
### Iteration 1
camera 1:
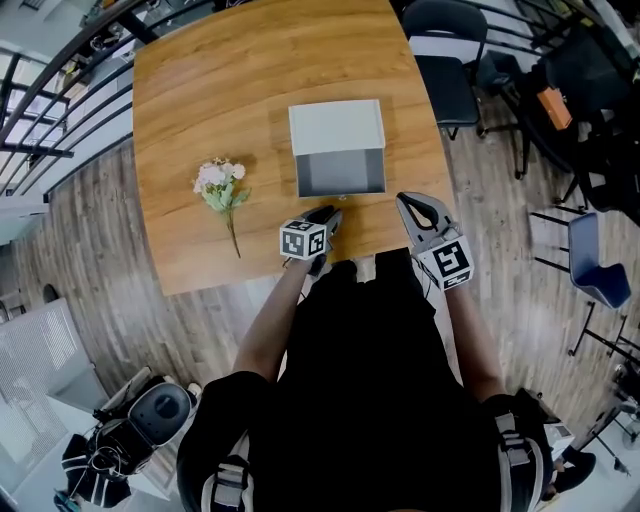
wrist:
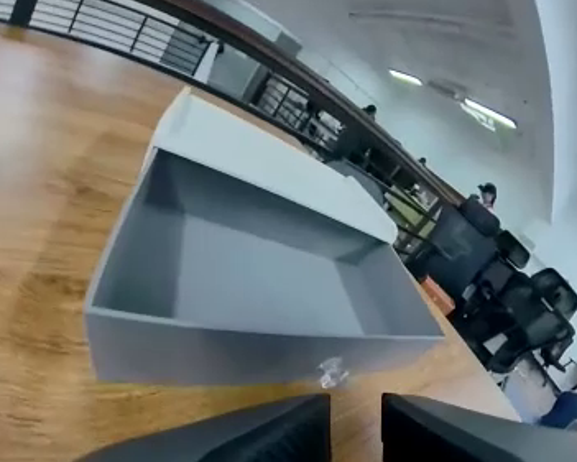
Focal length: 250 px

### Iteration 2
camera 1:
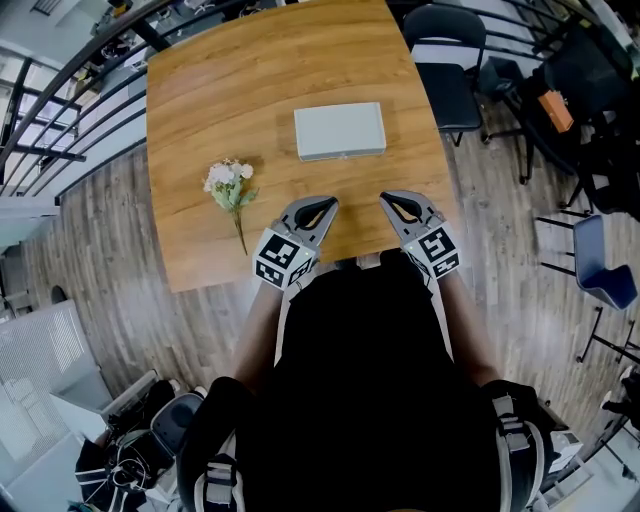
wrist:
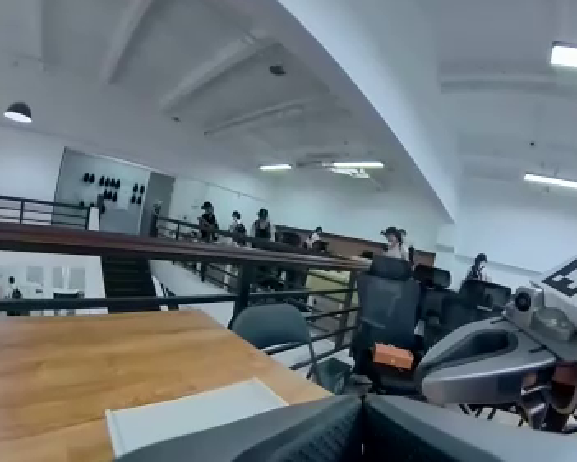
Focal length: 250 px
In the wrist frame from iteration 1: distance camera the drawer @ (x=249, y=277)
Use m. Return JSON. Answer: {"answer_m": 0.2}
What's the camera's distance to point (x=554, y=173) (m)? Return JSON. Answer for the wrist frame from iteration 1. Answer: {"answer_m": 2.0}
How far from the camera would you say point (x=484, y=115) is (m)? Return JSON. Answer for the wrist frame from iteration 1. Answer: {"answer_m": 4.2}
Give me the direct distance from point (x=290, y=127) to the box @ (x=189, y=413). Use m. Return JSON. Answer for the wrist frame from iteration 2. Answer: {"answer_m": 6.2}
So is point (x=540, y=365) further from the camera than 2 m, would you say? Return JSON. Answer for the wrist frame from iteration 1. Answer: {"answer": true}
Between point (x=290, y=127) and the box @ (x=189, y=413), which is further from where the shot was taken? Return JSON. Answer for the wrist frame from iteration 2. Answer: {"answer": "point (x=290, y=127)"}
